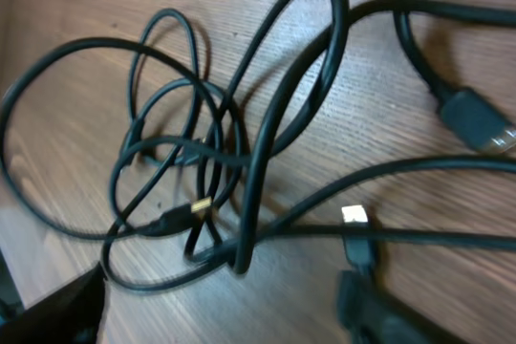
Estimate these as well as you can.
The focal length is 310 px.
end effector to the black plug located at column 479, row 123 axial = 1.7 in.
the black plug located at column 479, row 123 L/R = Right.
